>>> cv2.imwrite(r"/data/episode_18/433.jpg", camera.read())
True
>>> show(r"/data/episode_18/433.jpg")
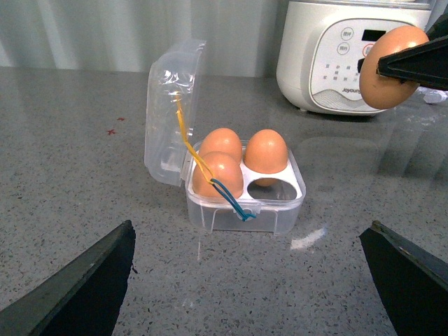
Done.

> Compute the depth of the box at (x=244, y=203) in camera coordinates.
21.4 cm
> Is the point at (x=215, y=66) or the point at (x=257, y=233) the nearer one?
the point at (x=257, y=233)
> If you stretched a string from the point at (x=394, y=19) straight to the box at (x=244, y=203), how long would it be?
35.0 cm
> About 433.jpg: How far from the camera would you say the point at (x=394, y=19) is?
37.1 cm
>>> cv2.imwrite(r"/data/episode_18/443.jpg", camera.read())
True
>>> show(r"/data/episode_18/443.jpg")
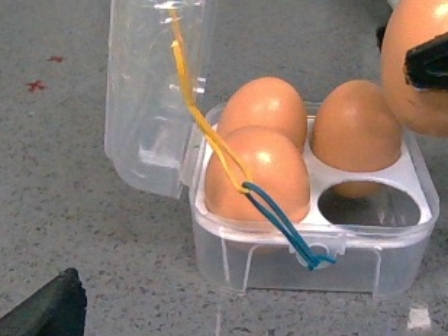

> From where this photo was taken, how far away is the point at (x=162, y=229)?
27.0 cm
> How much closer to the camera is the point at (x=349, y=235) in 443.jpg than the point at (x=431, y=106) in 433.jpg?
35.0 cm
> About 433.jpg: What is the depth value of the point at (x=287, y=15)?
46.4 cm
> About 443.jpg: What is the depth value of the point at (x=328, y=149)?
25.6 cm
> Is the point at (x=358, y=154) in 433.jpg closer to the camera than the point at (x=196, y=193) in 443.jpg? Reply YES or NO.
NO
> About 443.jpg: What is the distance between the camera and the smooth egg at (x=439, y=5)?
16.2 cm
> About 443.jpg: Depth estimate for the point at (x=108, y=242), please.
26.2 cm
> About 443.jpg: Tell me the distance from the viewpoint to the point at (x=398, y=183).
24.4 cm
